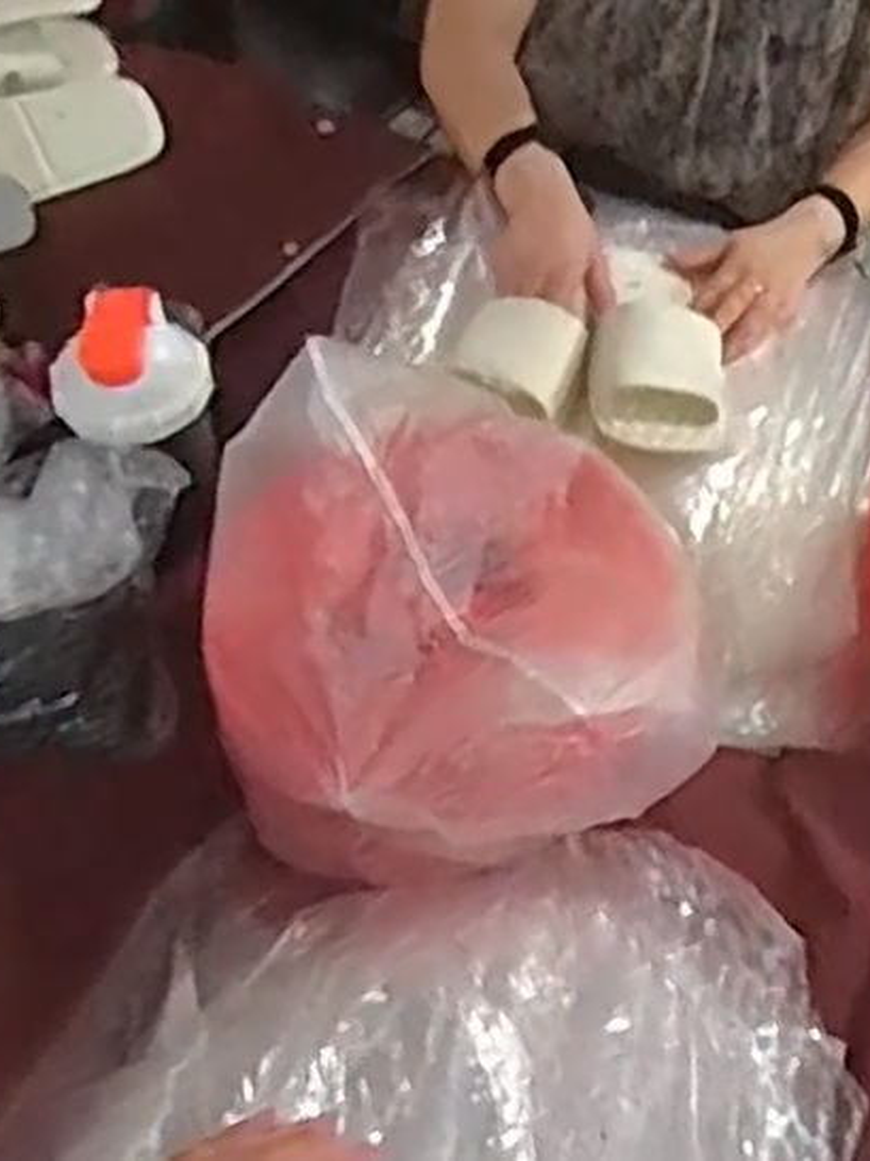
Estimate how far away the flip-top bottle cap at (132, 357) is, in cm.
83.9
